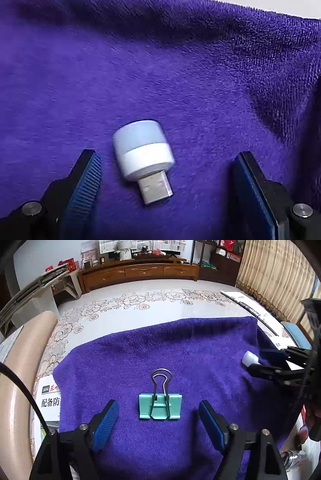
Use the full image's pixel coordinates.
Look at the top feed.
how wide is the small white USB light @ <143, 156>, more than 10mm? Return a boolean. True
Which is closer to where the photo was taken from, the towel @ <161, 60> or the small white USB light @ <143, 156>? small white USB light
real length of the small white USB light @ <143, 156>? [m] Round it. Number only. 0.04
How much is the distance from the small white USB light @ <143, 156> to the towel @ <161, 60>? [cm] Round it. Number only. 7
